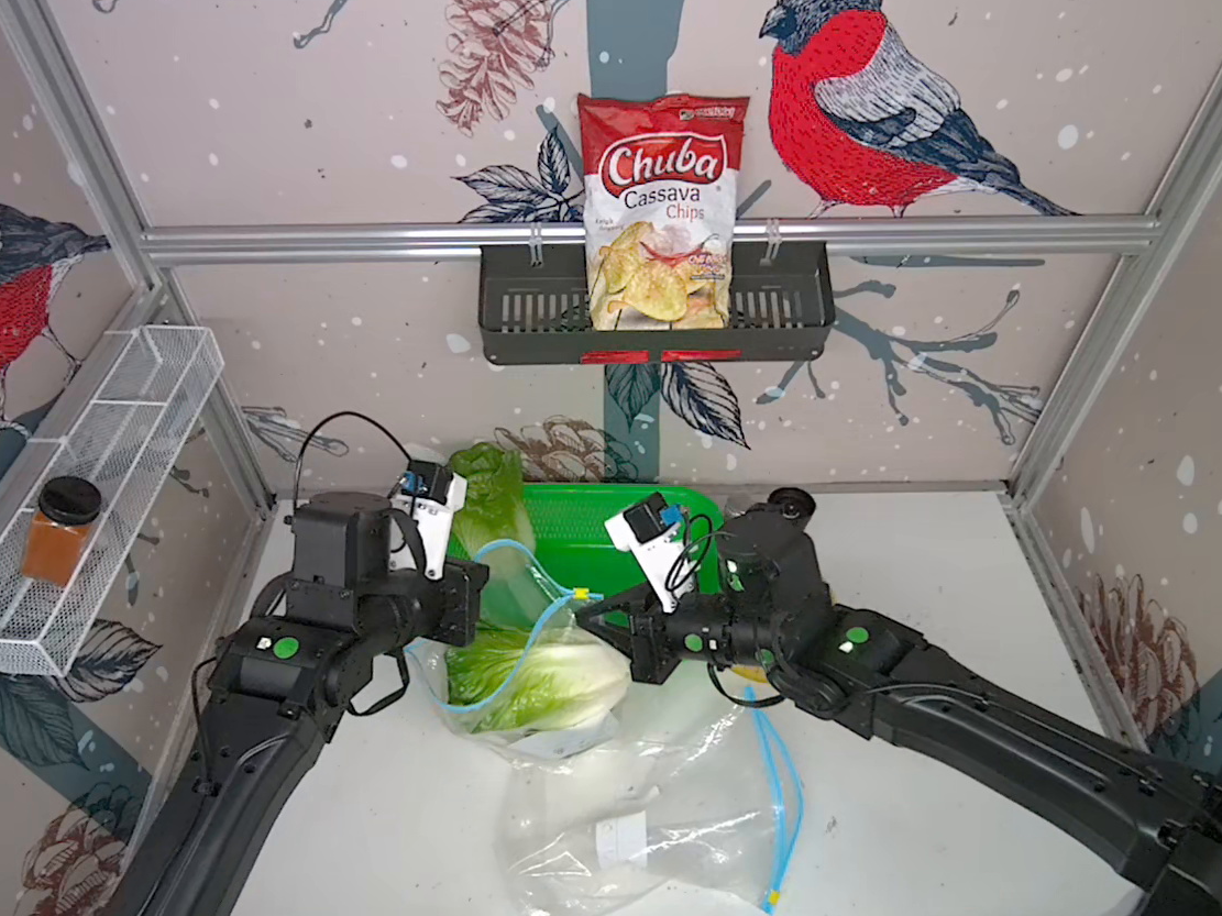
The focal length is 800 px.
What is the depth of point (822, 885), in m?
0.86
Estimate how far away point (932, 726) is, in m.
0.52
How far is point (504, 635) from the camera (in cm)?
76.4
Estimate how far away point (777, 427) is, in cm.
122.4
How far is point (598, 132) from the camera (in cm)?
86.2
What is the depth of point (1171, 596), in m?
1.00
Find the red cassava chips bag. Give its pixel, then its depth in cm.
(658, 177), 86.6 cm
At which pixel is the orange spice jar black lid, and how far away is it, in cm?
(56, 541), 68.4 cm
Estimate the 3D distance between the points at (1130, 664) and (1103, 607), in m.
0.09
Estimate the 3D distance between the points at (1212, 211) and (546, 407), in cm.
83.8
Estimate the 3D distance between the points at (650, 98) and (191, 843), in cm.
82.9
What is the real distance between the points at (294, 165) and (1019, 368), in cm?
99.9
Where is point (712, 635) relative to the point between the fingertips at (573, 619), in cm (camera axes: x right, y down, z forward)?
11.4, 0.5, -8.9
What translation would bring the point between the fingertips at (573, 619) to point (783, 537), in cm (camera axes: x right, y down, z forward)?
15.7, -7.1, -14.8
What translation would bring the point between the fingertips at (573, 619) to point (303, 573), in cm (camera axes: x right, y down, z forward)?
-17.8, -4.6, -18.1
